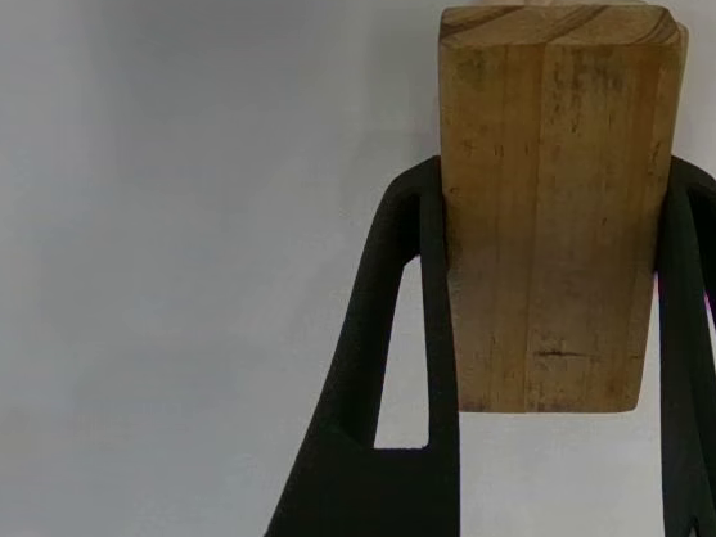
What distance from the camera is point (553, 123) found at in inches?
5.13

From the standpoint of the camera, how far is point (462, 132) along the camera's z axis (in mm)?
134

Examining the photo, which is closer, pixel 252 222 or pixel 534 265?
pixel 534 265

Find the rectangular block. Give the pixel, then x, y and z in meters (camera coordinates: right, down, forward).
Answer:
[555,204], at (0.034, -0.011, 0.137)

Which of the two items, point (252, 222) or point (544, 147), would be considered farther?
point (252, 222)

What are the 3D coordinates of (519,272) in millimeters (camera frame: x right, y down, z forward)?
(29, 1, 145)

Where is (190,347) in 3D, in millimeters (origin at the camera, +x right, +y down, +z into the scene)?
(-38, 18, 204)

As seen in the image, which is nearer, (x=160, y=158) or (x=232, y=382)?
(x=160, y=158)

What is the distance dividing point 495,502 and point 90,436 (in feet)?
0.339

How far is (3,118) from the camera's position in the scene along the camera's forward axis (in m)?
0.181

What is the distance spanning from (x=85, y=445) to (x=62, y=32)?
99 millimetres

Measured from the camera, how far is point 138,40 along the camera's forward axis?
0.174 m

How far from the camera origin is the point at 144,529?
0.225 m

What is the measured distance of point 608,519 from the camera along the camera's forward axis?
22.5cm

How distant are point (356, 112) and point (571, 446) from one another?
0.341ft

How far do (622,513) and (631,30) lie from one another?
0.484ft

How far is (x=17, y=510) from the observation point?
0.726 feet

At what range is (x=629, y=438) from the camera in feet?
0.701
